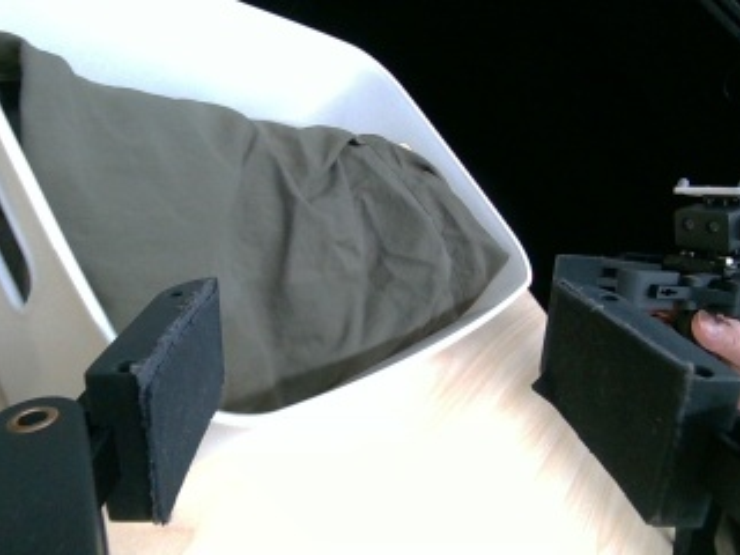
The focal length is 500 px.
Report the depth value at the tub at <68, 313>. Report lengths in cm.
The depth is 11.7 centimeters.
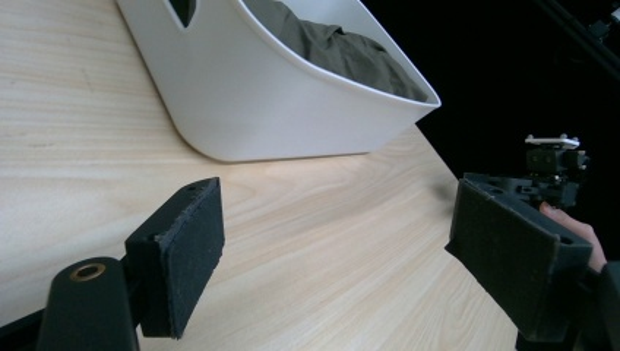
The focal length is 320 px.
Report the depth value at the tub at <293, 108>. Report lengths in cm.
The depth is 18.3 centimeters.
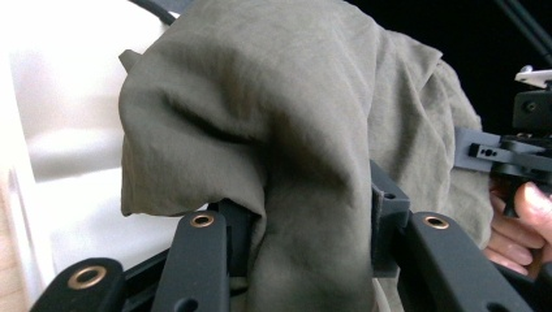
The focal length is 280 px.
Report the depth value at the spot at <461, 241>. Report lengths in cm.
The depth is 6.1 centimeters.
